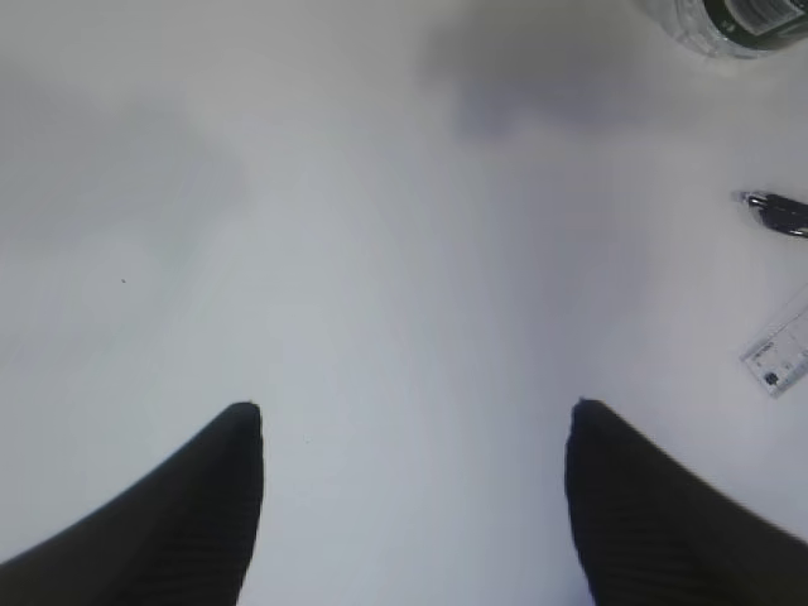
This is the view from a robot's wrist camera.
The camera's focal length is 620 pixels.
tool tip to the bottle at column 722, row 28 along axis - 0.185 m
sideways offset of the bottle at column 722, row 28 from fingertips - 0.131 m to the right
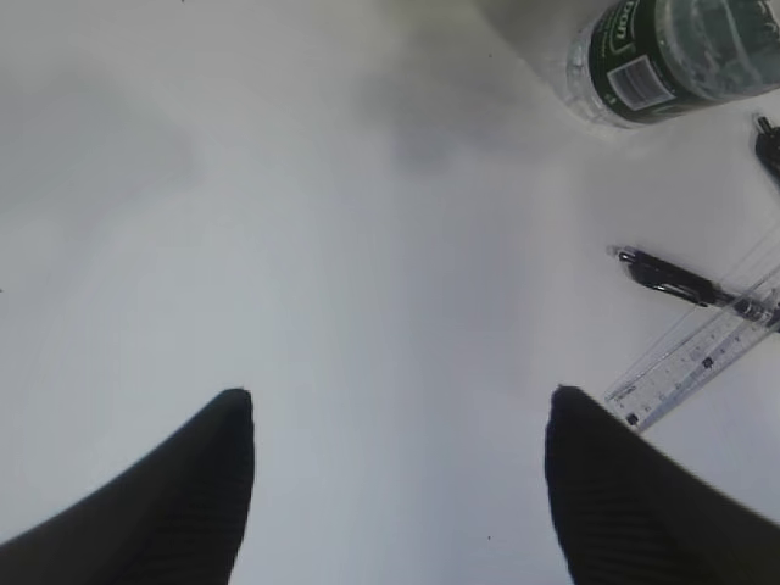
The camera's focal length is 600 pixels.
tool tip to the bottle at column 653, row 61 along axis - 0.150 m
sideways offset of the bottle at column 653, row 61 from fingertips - 0.100 m to the right
